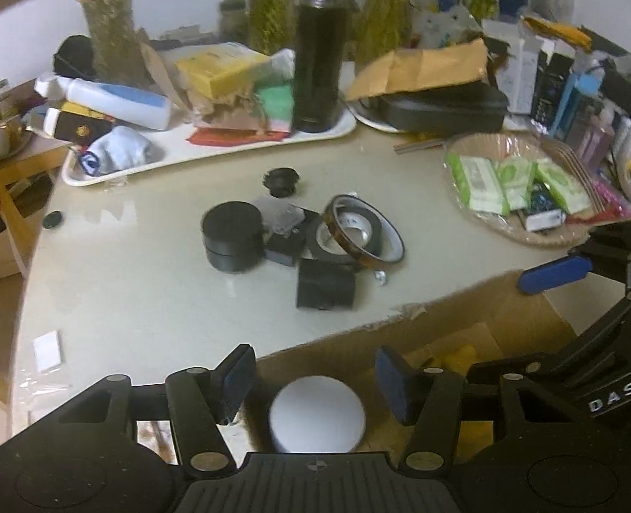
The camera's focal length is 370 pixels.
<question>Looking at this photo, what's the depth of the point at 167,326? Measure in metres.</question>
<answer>Estimated at 0.294 m.</answer>
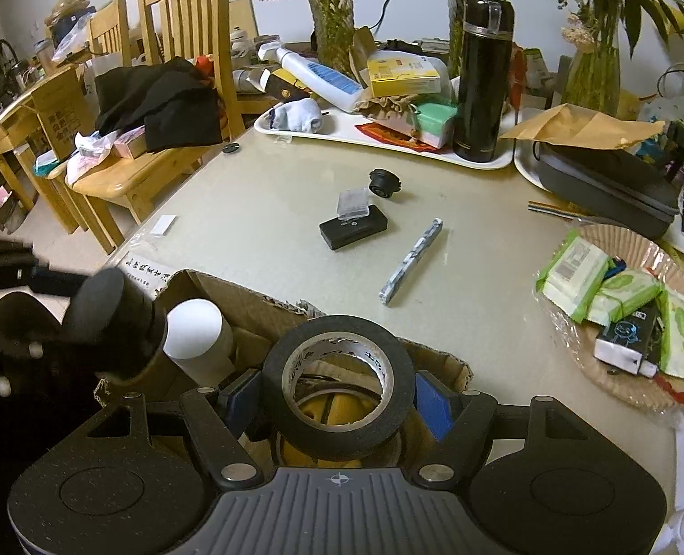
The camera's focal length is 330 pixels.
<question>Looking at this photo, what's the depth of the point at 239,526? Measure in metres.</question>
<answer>Estimated at 0.038 m.</answer>
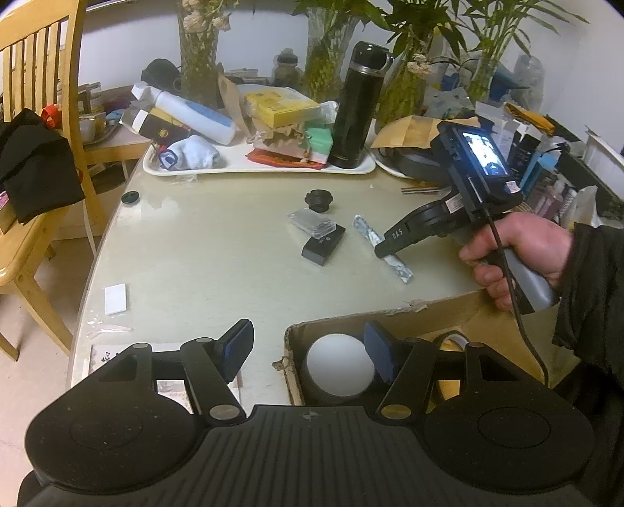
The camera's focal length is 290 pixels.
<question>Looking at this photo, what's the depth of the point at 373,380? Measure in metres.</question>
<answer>Estimated at 0.201 m.</answer>
